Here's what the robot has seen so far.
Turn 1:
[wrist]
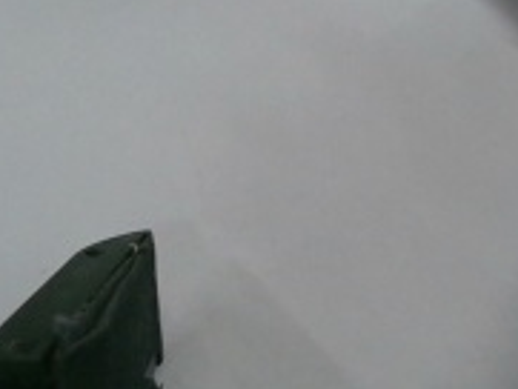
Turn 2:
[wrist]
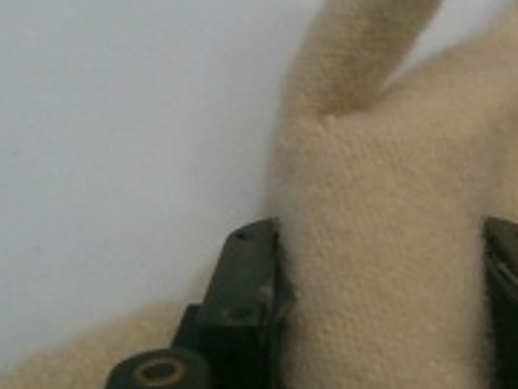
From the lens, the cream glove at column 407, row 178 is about 0.095 m away.
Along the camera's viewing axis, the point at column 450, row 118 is 0.108 m out.
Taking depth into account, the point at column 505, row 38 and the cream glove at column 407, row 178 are 0.066 m apart.
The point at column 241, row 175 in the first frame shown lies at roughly 0.126 m from the camera.
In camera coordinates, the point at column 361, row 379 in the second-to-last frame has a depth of 0.102 m.
